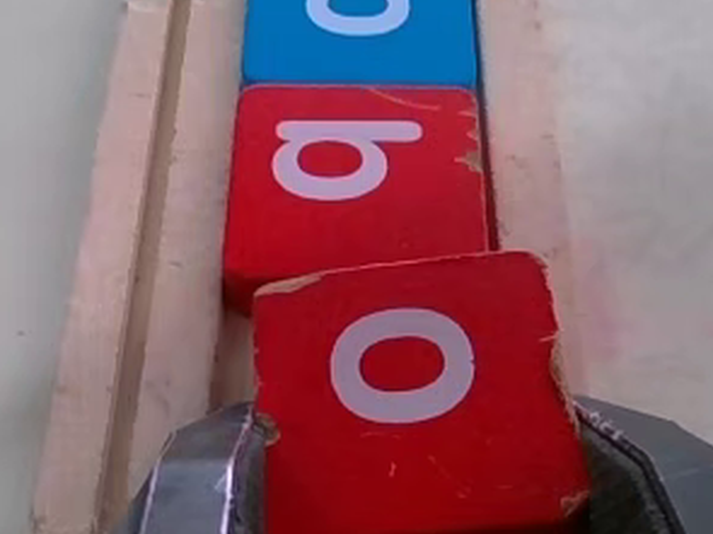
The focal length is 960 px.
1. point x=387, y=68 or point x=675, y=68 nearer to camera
point x=387, y=68
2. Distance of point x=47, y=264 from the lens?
about 0.128 meters
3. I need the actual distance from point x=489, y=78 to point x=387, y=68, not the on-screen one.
about 0.017 meters
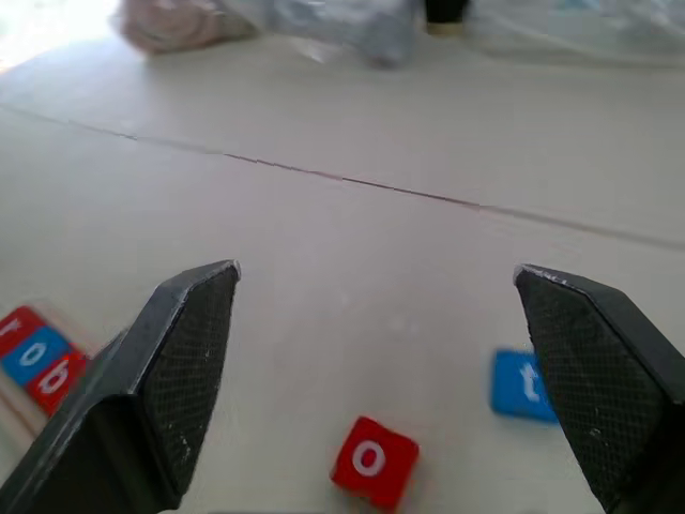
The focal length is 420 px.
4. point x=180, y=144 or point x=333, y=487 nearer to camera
point x=333, y=487
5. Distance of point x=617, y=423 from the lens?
about 0.066 meters
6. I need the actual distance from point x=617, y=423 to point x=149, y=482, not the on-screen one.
about 0.074 meters
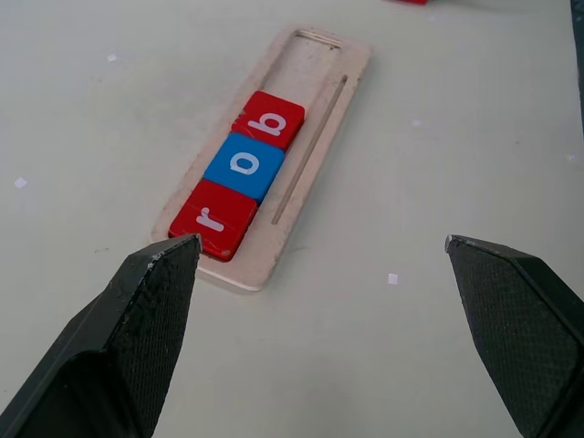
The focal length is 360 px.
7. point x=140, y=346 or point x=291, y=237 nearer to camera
point x=140, y=346
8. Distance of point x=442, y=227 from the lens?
about 0.174 meters
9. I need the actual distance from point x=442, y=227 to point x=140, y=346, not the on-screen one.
about 0.149 meters
